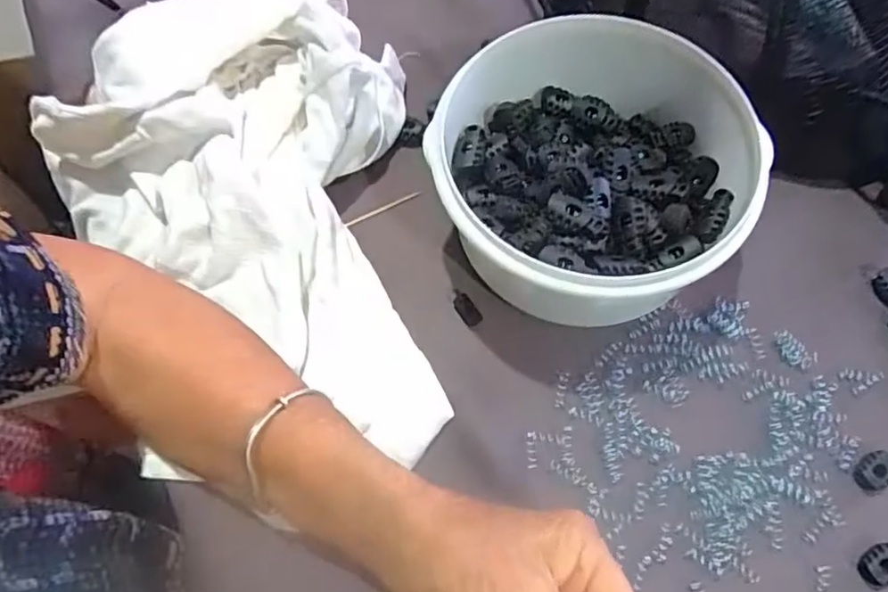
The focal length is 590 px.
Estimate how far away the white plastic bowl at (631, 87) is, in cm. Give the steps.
Edges: (422, 152), (775, 152)
True size ≈ 19.2 cm
Size in the image = 775 - 422 = 353 px
Distance from the camera = focal length * true size / size in the image = 590 * 19.2 / 353 = 32.1 cm
